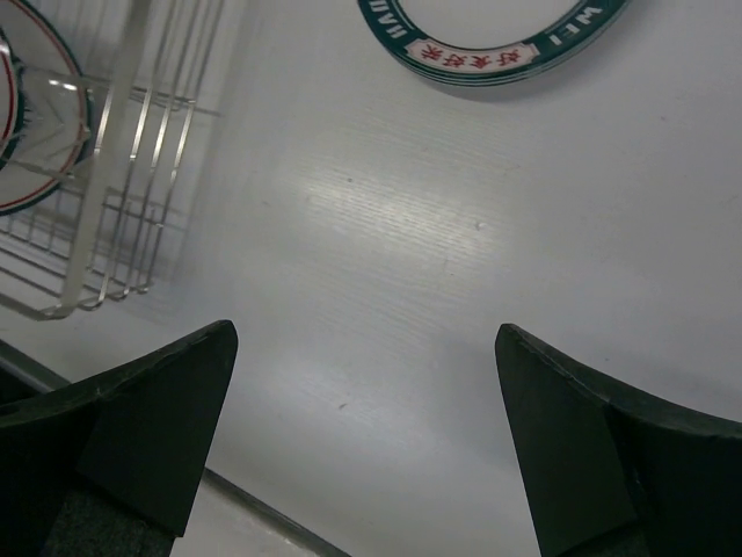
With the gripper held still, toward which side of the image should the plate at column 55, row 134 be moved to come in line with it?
right

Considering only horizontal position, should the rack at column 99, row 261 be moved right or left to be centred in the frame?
right

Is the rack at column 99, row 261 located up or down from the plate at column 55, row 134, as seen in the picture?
down

